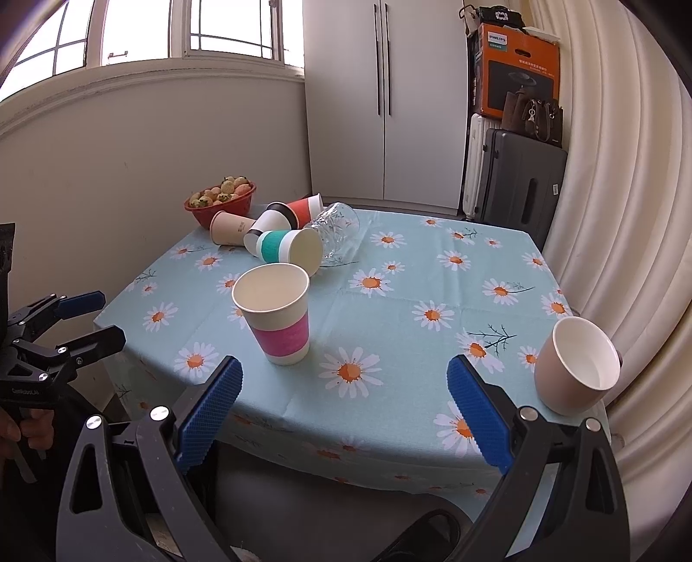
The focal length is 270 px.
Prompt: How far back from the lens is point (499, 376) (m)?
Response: In camera coordinates, point (499, 376) has a depth of 0.245 metres.

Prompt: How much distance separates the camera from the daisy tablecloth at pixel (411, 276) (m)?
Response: From where the picture was taken, the daisy tablecloth at pixel (411, 276) is about 0.396 metres away.

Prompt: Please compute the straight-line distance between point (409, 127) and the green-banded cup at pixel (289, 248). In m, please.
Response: The 3D distance between point (409, 127) and the green-banded cup at pixel (289, 248) comes to 1.425 metres.

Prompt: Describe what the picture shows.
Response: A gripper with blue-padded fingers faces a table with a floral cloth, where a paper cup stands in front of a group of toppled cups and a pinkish cup sits at the right edge, with cabinets, luggage and curtains behind.

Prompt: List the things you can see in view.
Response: Paper cups, a clear plastic container, a red basket of round items, a pinkish cup, a table with a floral cloth, grippers, a cabinet, suitcases, bags, an orange box, curtains, windows and part of a person's hand.

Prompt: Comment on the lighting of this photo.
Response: The scene is lit by daylight, with the windows at the upper left overexposed.

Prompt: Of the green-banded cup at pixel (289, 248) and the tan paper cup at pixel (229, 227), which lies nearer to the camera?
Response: Of the tan paper cup at pixel (229, 227) and the green-banded cup at pixel (289, 248), the one nearer the lens is the green-banded cup.

